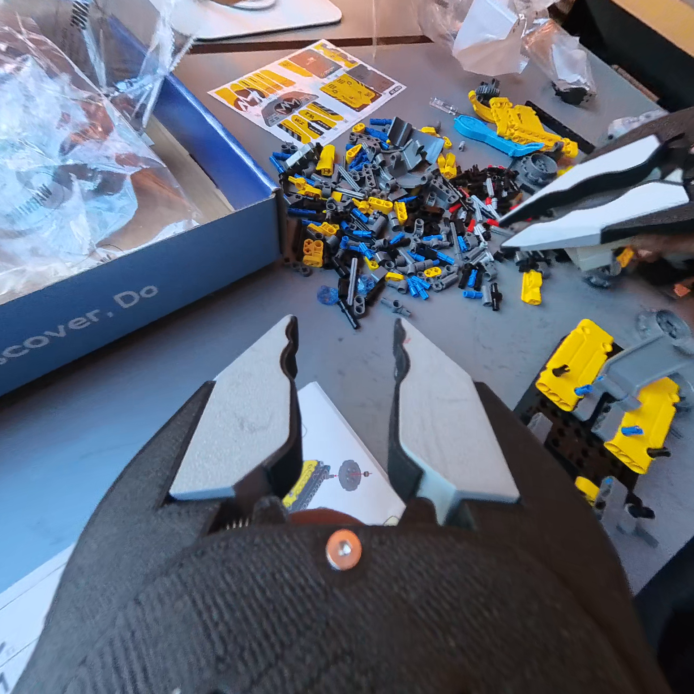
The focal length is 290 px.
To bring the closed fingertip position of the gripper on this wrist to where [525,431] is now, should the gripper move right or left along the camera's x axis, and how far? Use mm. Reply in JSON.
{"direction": "right", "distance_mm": 46}

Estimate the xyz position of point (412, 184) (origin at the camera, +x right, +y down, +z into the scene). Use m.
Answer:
(0.060, -0.148, 0.266)

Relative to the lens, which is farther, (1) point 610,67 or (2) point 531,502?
(1) point 610,67

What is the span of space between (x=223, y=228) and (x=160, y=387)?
101 mm

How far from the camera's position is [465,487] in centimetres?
6.3

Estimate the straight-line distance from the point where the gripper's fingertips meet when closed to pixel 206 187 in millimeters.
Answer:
183

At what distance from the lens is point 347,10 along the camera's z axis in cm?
41.2

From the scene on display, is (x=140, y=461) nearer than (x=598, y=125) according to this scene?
Yes

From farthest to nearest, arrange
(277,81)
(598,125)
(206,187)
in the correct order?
(598,125) > (277,81) > (206,187)

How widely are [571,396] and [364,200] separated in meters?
0.212

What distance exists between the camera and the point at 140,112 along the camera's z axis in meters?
0.202

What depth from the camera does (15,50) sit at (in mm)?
163

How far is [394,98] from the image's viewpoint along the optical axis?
34.0cm

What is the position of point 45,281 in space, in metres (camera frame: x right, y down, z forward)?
(-0.185, -0.040, 0.179)

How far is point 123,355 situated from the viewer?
0.178 m

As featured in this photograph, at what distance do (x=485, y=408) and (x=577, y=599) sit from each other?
0.043 meters

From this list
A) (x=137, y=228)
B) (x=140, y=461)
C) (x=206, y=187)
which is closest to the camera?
(x=140, y=461)

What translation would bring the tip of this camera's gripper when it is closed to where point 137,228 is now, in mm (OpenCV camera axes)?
(-132, -60, 32)

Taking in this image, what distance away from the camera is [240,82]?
0.308 metres

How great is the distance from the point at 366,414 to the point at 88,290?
0.160 m

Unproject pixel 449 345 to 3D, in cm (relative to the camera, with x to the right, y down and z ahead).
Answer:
(7.7, -0.1, 21.7)

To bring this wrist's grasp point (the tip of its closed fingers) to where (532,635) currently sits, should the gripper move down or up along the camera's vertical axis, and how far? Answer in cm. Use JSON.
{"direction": "down", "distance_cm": 5.6}

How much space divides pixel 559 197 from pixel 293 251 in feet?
0.705

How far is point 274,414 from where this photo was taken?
0.264 ft

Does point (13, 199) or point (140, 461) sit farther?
point (13, 199)

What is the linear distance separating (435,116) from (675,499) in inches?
16.24

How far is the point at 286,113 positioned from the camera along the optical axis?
299mm
